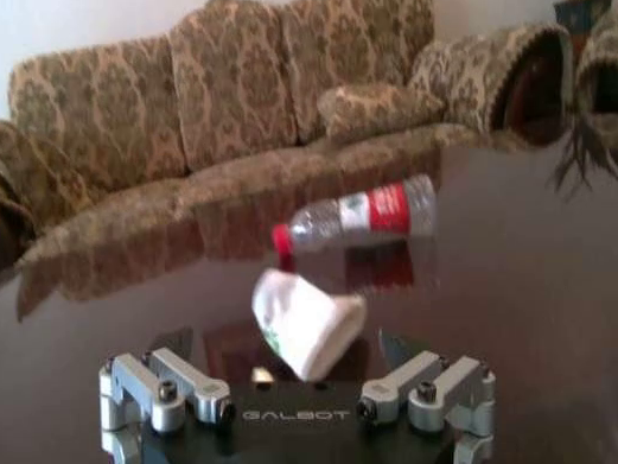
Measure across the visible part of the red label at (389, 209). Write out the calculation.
Physical span ≈ 5.3 cm
Opposite edges: (368, 211), (409, 208)
Span in pixels = √((409 − 368)² + (211 − 208)²) = 41 px
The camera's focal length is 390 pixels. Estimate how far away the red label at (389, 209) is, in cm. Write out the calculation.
Distance = focal length × physical span ÷ span in pixels = 390 × 5.3 ÷ 41 = 50.4 cm
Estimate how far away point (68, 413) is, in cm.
35.7
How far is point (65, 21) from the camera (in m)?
1.957
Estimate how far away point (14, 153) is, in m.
1.308
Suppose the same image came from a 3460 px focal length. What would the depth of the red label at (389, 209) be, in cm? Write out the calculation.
Distance = focal length × physical span ÷ span in pixels = 3460 × 5.3 ÷ 41 = 447.3 cm
